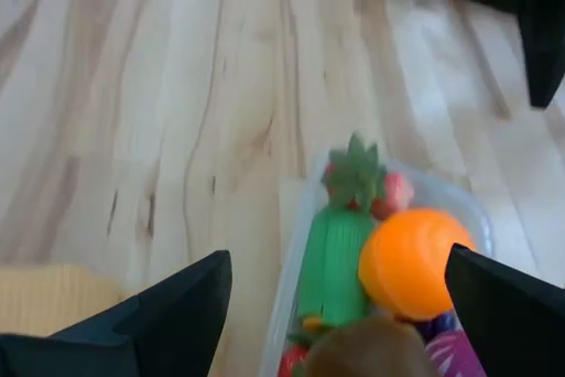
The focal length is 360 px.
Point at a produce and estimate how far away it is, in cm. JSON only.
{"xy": [330, 293], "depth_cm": 17.1}
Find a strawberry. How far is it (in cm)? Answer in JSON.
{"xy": [397, 182], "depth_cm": 21.1}
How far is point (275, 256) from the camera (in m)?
0.225
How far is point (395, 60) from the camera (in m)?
0.369
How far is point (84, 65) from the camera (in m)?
0.244
